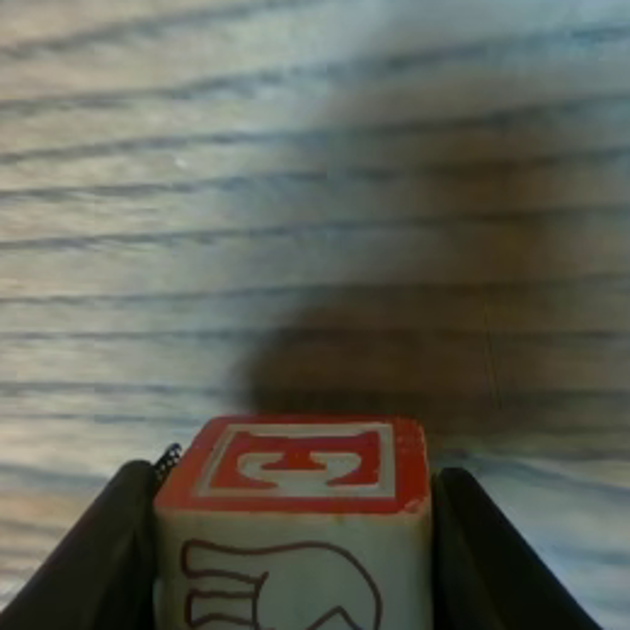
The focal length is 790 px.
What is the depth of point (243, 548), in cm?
7.8
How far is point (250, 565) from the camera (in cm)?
7.8
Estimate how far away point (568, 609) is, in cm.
6.2
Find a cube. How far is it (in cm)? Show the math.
Pixel: (291, 502)
Opposite edges: (158, 539), (430, 539)
Apparent span = 430 - 158 = 272 px
Physical span ≈ 2.7 cm
Depth = focal length * physical span / apparent span = 790 * 2.7 / 272 = 7.8 cm
